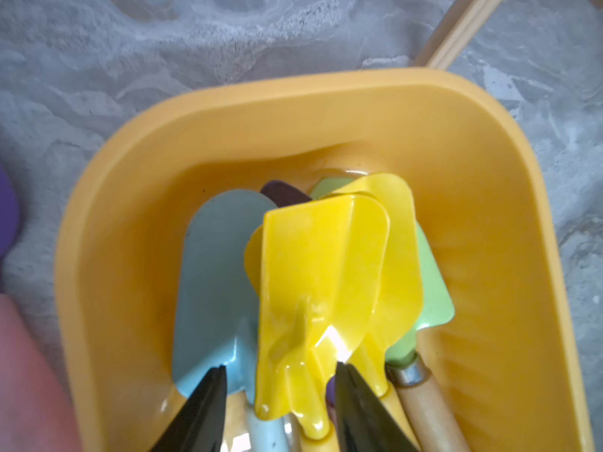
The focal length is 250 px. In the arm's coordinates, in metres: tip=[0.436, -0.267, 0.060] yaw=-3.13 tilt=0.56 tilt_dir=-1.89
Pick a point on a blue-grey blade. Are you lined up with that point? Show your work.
Blue-grey blade: pixel (216, 281)
Going straight down, the gripper lands at: (264, 334)
Gap right in the picture ≈ -0.024 m
Gap up in the picture ≈ 0.032 m
Picture right, in the arm's axes = (cos(yaw), sin(yaw)) = (cos(-3.13), sin(-3.13)) = (-1.000, -0.012)
Picture up, in the arm's axes = (-sin(yaw), cos(yaw)) = (0.012, -1.000)
Move = gap right × picture right + gap up × picture up = -0.024 × (-1.000, -0.012) + 0.032 × (0.012, -1.000) = (0.024, -0.032) m
Goal = tip + move = (0.436, -0.267) + (0.024, -0.032) = (0.460, -0.299) m
Distance to move = √(0.024² + (-0.032)²) = 0.040 m
Lined up (within 0.02 m)? 0.040 ≥ 0.02, so no
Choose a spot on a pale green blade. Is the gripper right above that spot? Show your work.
Pale green blade: pixel (435, 297)
Going straight down, the gripper lands at: (264, 334)
Gap right in the picture ≈ 0.089 m
Gap up in the picture ≈ 0.019 m
Picture right, in the arm's axes = (cos(yaw), sin(yaw)) = (cos(-3.13), sin(-3.13)) = (-1.000, -0.012)
Picture up, in the arm's axes = (-sin(yaw), cos(yaw)) = (0.012, -1.000)
Move = gap right × picture right + gap up × picture up = 0.089 × (-1.000, -0.012) + 0.019 × (0.012, -1.000) = (-0.089, -0.020) m
Goal = tip + move = (0.436, -0.267) + (-0.089, -0.020) = (0.347, -0.287) m
Distance to move = √((-0.089)² + (-0.020)²) = 0.091 m
Lined up (within 0.02 m)? 0.091 ≥ 0.02, so no
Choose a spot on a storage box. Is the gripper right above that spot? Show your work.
Storage box: pixel (494, 219)
Going straight down, the gripper lands at: (264, 334)
Gap right in the picture ≈ 0.095 m
Gap up in the picture ≈ 0.055 m
Picture right, in the arm's axes = (cos(yaw), sin(yaw)) = (cos(-3.13), sin(-3.13)) = (-1.000, -0.012)
Picture up, in the arm's axes = (-sin(yaw), cos(yaw)) = (0.012, -1.000)
Move = gap right × picture right + gap up × picture up = 0.095 × (-1.000, -0.012) + 0.055 × (0.012, -1.000) = (-0.094, -0.056) m
Goal = tip + move = (0.436, -0.267) + (-0.094, -0.056) = (0.342, -0.323) m
Distance to move = √((-0.094)² + (-0.056)²) = 0.109 m
Lined up (within 0.02 m)? 0.109 ≥ 0.02, so no
